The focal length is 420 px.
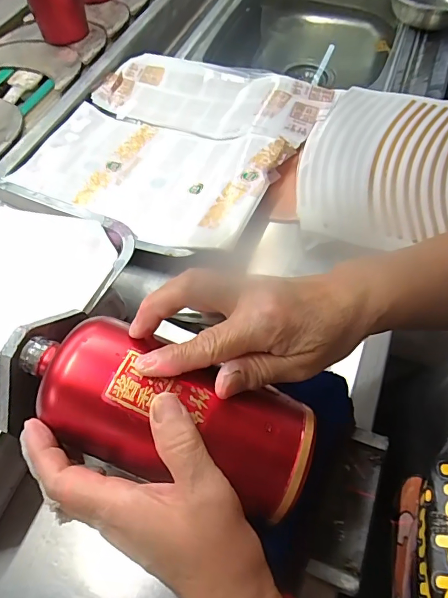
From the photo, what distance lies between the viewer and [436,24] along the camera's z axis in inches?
25.29

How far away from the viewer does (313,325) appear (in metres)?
0.247

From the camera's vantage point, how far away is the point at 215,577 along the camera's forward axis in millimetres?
198

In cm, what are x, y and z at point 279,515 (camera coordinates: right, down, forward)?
(3.2, 12.4, 24.6)

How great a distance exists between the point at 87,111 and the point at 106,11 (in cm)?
32.2

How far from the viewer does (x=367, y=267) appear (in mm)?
301

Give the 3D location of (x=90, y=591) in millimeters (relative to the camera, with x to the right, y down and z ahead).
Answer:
(-97, 212, 310)

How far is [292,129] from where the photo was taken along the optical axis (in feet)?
1.747

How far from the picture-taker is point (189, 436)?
218 mm

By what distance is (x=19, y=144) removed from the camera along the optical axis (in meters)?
0.535

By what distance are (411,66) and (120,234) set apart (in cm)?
52.2

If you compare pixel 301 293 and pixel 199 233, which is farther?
pixel 199 233

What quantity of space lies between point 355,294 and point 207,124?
1.300ft

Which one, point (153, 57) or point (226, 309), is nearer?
point (226, 309)

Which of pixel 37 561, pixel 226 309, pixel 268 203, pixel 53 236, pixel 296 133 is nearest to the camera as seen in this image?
pixel 226 309

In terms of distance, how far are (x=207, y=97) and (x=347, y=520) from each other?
55.3 centimetres

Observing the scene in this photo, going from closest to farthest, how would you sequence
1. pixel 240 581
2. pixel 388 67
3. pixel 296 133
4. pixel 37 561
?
1. pixel 240 581
2. pixel 37 561
3. pixel 296 133
4. pixel 388 67

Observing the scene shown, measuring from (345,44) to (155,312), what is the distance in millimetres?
735

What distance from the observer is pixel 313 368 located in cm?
25.5

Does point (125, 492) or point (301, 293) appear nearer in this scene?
point (125, 492)

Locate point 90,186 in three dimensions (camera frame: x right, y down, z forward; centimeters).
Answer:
(-16.8, -14.2, 52.9)

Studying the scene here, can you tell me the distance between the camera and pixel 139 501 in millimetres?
212

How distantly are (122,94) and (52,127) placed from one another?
0.419 ft
